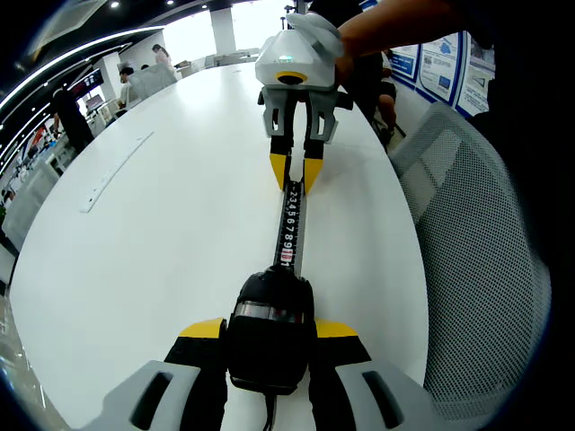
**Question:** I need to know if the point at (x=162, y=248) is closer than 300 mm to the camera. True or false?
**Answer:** True

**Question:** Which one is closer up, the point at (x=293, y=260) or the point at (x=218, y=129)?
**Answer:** The point at (x=293, y=260)

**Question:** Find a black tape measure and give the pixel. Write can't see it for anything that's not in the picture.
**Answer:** (x=269, y=301)

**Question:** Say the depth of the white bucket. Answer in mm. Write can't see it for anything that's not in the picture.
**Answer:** can't see it

